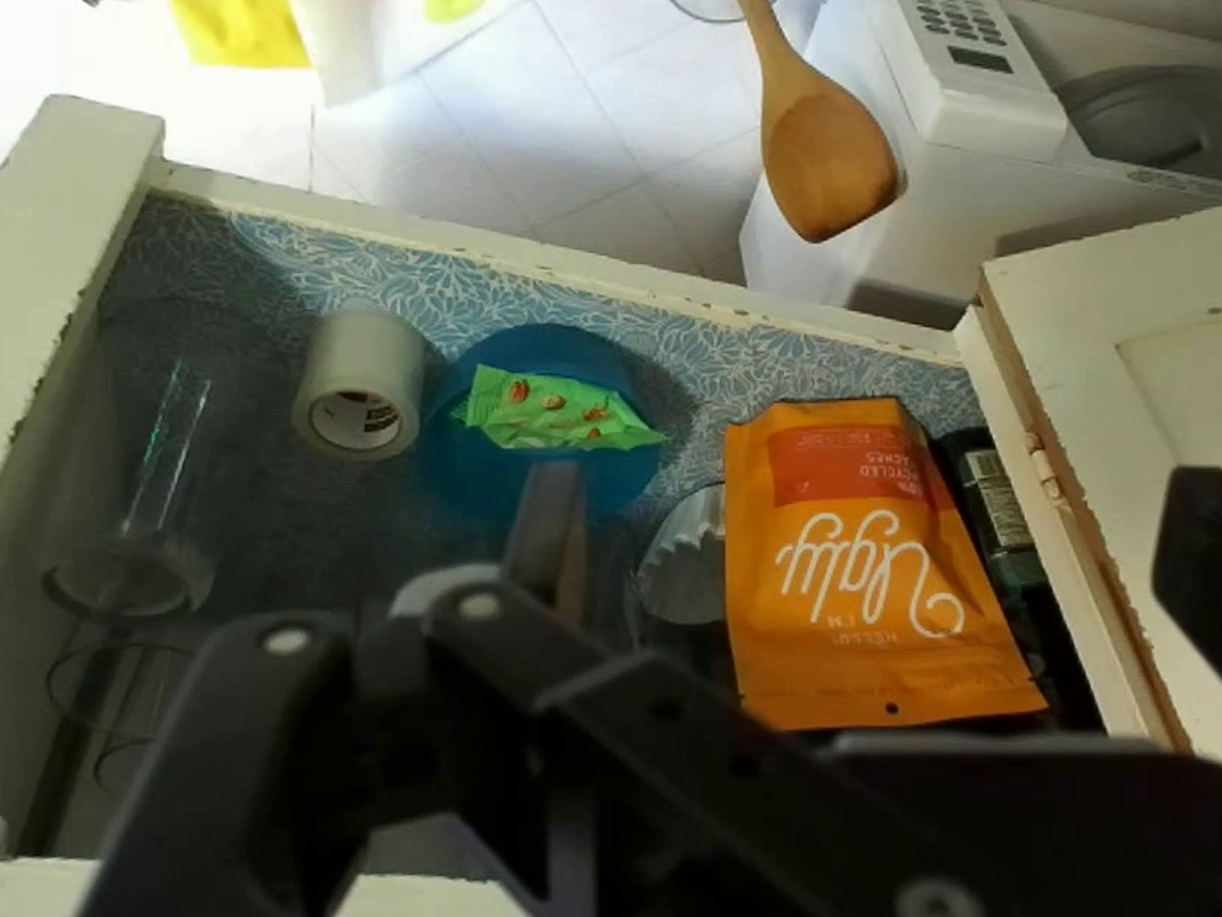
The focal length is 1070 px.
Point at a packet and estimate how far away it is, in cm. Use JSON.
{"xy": [867, 627], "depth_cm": 51.4}
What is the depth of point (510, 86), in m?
0.831
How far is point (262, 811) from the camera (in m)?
0.085
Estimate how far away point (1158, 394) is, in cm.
47.5
